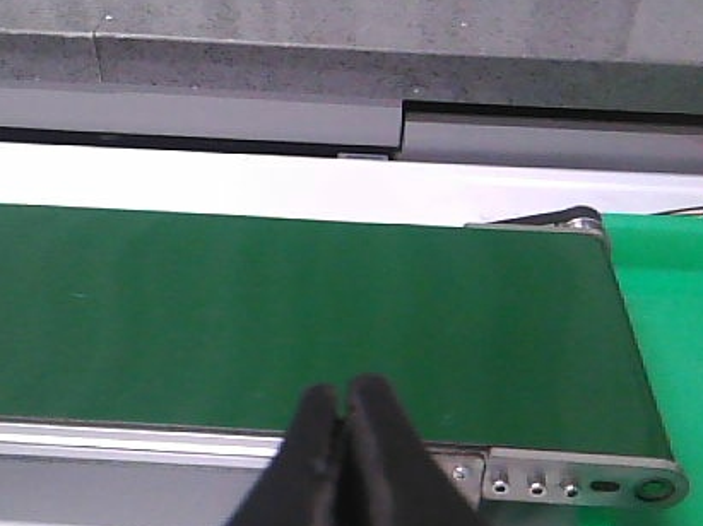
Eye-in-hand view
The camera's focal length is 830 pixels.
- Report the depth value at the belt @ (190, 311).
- 41.5 centimetres
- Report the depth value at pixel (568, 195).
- 61.1 centimetres
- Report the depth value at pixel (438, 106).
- 62.0 centimetres
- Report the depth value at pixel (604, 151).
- 63.3 centimetres
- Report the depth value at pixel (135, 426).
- 36.4 centimetres
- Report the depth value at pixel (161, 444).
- 37.0 centimetres
